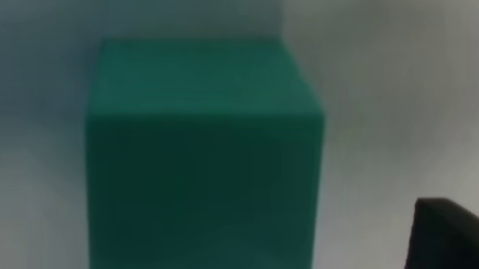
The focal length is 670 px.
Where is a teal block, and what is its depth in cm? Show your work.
Location: (204, 129)
Endpoints: (87, 177), (318, 177)
Size in pixels = 318 - 87 = 231 px
Real size: about 4.1 cm
Distance = focal length * real size / size in pixels = 670 * 4.1 / 231 = 11.9 cm
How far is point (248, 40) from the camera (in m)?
0.152
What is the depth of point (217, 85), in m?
0.129
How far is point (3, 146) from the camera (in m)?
0.160
